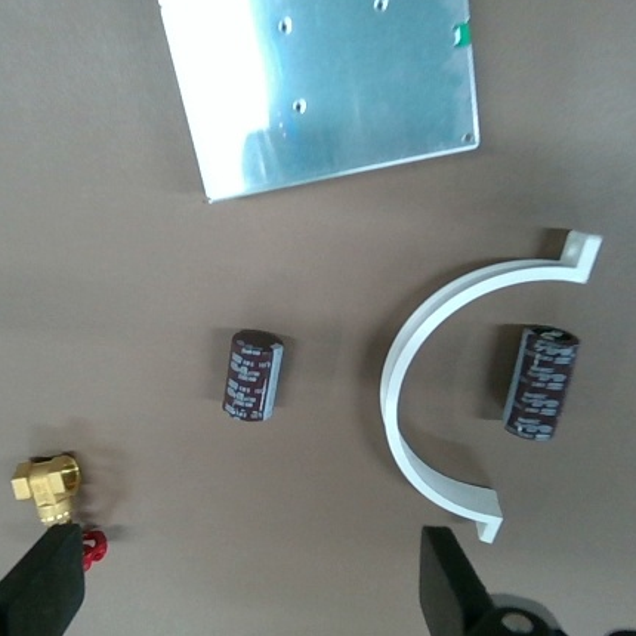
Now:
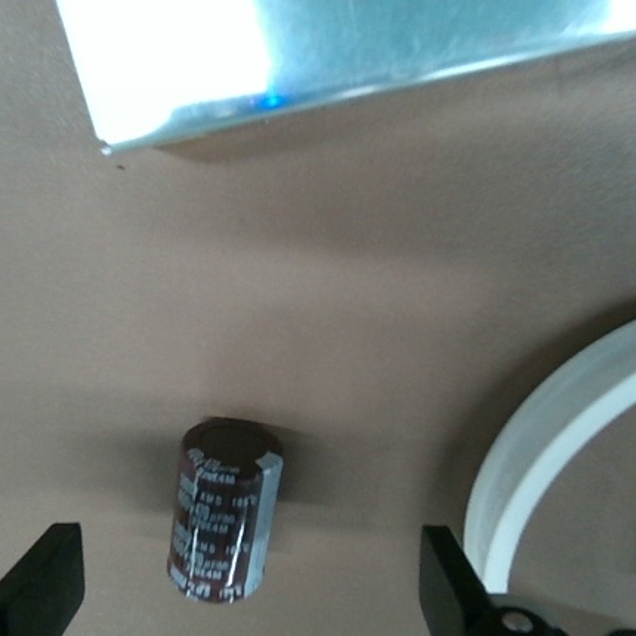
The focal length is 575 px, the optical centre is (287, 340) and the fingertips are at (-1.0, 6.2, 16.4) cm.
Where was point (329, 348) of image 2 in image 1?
[306, 291]
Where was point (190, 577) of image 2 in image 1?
[235, 407]
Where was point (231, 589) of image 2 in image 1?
[257, 414]
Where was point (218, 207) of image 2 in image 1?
[252, 221]
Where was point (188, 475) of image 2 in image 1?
[236, 352]
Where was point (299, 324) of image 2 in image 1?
[291, 280]
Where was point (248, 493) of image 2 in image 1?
[266, 360]
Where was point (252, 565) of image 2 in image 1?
[267, 401]
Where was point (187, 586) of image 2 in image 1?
[234, 413]
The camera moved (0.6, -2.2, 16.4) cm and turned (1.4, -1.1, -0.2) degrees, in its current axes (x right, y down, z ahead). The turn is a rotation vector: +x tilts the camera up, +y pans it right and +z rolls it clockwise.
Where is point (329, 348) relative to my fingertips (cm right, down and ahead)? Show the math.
Match in image 1: (306, 291)
Lens distortion: small
Corrected for the turn = (306, 291) rotated by (-1.4, 1.1, 0.2) degrees = (317, 305)
Shift in y = 305 - 348 = -43 px
Pixels from centre = 305 - 340 = -35 px
Depth = (focal length × move down - pixels from centre × move ahead) / shift = (575 × (-2.2) - (-35) × 16.4) / (-43) = (-1265 - (-574)) / (-43) = -691 / (-43) = 16.1 cm
Right of the camera = (x - centre x) × depth / focal length = (329 - 287) × 16.1 / 575 = 1.2 cm
Down from the camera = (y - centre y) × depth / focal length = (348 - 340) × 16.1 / 575 = 0.2 cm
From the fingertips = (right, down, depth) - fingertips = (1.2, 0.2, 16.1) - (-1.0, 6.2, 16.4) = (2.2, -6.0, -0.3) cm
Between the fingers? no
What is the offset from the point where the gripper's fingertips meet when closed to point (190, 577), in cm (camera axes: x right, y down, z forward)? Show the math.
Match in image 1: (235, 407)
Lens distortion: small
Corrected for the turn = (235, 407) rotated by (-1.4, 1.1, 0.2) degrees = (246, 421)
Shift in y = 421 - 577 = -156 px
Pixels from centre = 421 - 340 = 81 px
Depth = (focal length × move down - pixels from centre × move ahead) / shift = (575 × (-2.2) - 81 × 16.4) / (-156) = (-1265 - 1328.4) / (-156) = -2593.4 / (-156) = 16.6 cm
Right of the camera = (x - centre x) × depth / focal length = (190 - 287) × 16.6 / 575 = -2.8 cm
Down from the camera = (y - centre y) × depth / focal length = (577 - 340) × 16.6 / 575 = 6.8 cm
From the fingertips = (right, down, depth) - fingertips = (-2.8, 6.8, 16.6) - (-1.0, 6.2, 16.4) = (-1.8, 0.6, 0.2) cm
Between the fingers? yes
